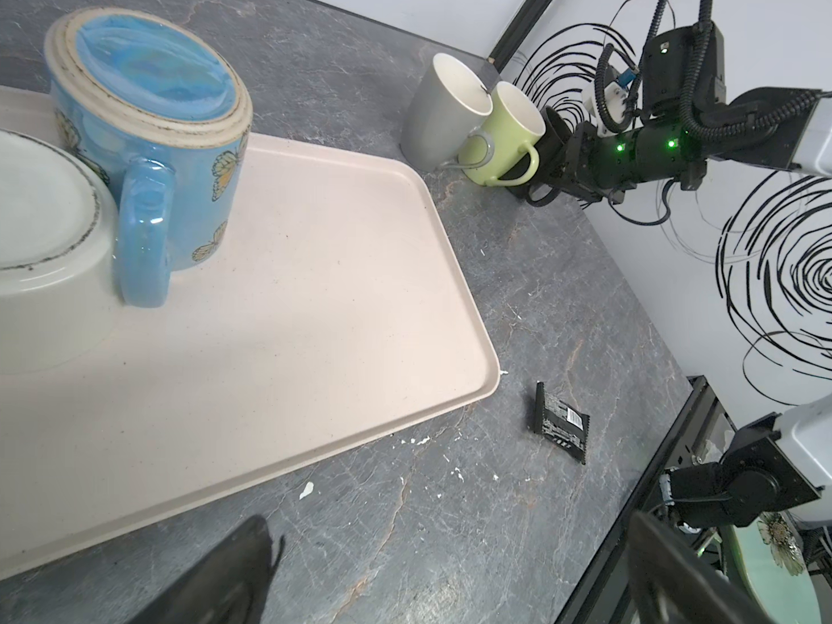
Scanning the photo from left to right, which object comes up first: the blue mug near (150, 98) or the white mug near (14, 219)?

the white mug

One statement says the blue mug near (150, 98) is right of the image centre; another says it is left. Which should be rejected, the second or the first?

the first

If you kept only the pixel columns with index above width / 2, would the white mug near (14, 219) still be visible?

no

